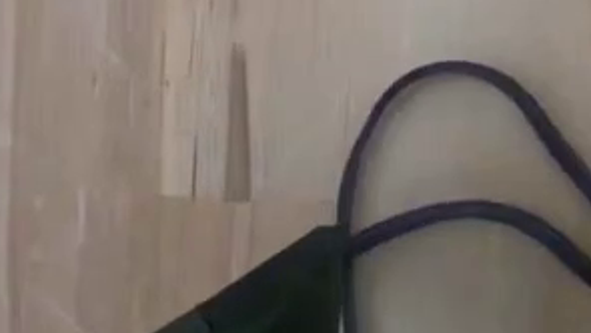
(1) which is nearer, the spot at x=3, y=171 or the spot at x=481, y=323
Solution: spot at x=481, y=323
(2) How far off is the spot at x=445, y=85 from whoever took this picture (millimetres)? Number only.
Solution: 109
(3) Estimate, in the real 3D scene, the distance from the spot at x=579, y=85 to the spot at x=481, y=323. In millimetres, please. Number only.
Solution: 44
